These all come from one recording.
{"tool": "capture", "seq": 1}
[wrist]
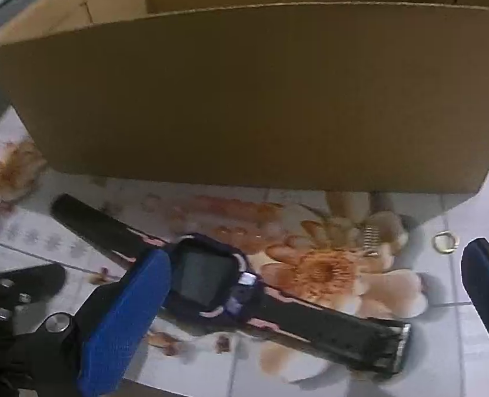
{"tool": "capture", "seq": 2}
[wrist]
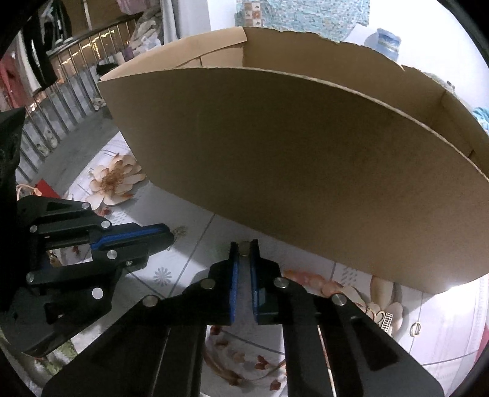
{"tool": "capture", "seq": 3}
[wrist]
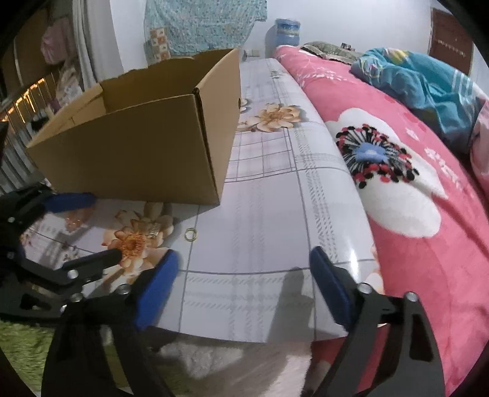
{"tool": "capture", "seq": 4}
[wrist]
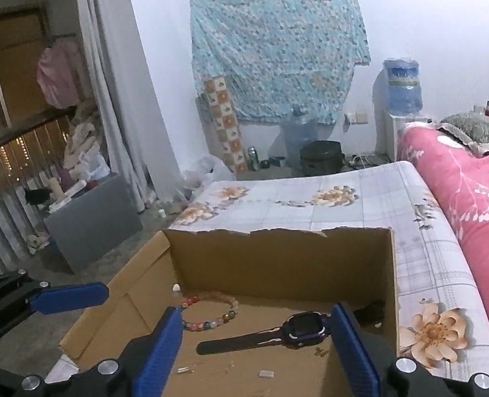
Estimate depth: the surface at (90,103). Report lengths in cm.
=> About 196.7 cm.
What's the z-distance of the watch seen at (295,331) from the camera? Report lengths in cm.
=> About 29.3 cm.
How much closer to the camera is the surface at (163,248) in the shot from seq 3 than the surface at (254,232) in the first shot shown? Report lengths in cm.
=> 3.4 cm.
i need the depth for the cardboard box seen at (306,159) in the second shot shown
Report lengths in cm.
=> About 5.9 cm.
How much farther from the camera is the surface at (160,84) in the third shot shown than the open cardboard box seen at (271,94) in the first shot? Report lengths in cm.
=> 11.4 cm.
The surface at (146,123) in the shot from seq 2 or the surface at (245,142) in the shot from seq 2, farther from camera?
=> The surface at (146,123) in the shot from seq 2.
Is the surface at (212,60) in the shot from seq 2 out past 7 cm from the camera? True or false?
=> True.
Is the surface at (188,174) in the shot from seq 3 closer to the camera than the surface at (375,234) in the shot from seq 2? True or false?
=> False.
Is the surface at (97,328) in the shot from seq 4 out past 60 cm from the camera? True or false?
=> False.
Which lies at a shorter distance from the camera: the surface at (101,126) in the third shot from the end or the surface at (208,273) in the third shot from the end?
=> The surface at (208,273) in the third shot from the end.
